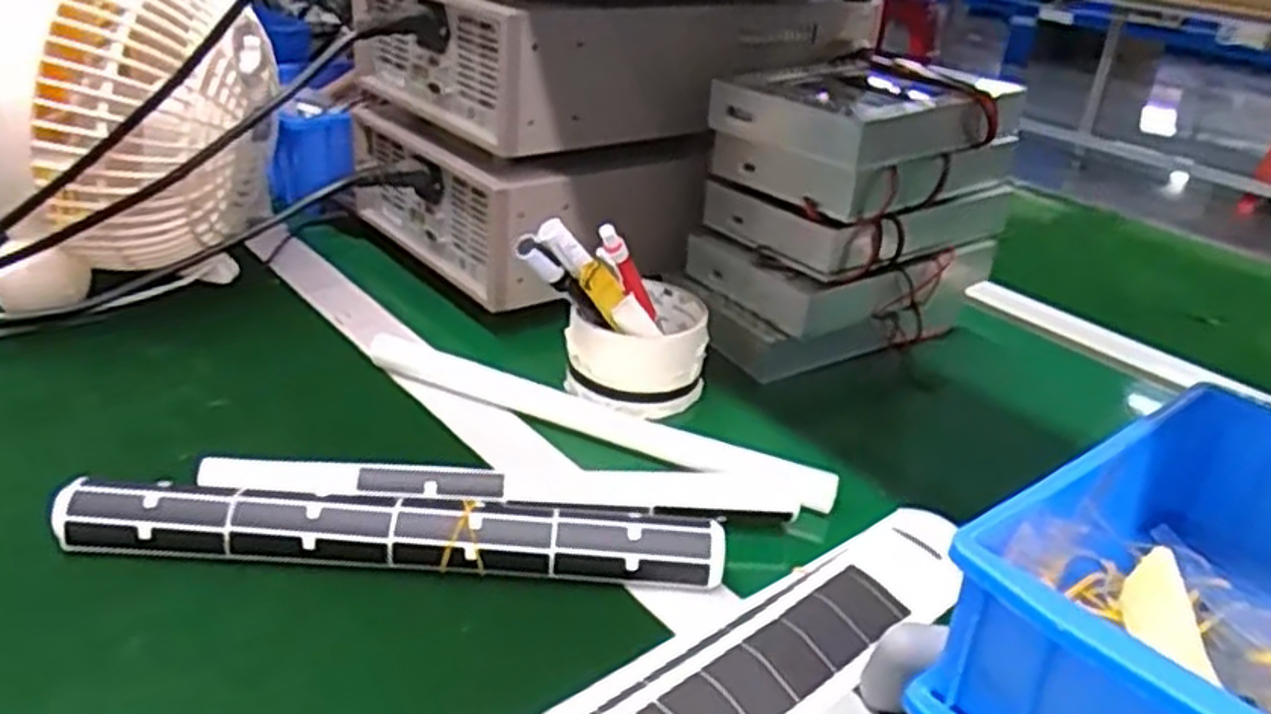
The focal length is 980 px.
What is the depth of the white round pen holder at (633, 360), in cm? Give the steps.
Endpoints: (564, 341), (709, 341)
Real size: about 9.2 cm
Size in the image = 709 - 564 = 145 px
Depth = focal length * real size / size in the image = 980 * 9.2 / 145 = 62.2 cm
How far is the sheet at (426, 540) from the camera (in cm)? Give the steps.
Endpoints: (50, 515), (723, 553)
Real size: about 30.8 cm
Size in the image = sqrt((723 - 50)^2 + (553 - 515)^2) = 674 px
Depth = focal length * real size / size in the image = 980 * 30.8 / 674 = 44.8 cm
